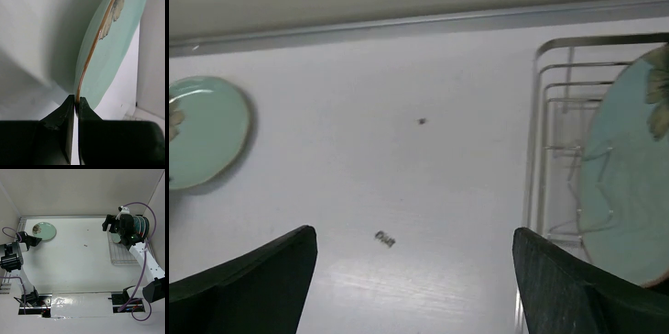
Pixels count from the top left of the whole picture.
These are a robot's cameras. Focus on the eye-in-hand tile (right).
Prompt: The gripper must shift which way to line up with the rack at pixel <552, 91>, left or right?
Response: That's right.

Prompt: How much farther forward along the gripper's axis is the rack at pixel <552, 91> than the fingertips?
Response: That'd be 31.0 cm.

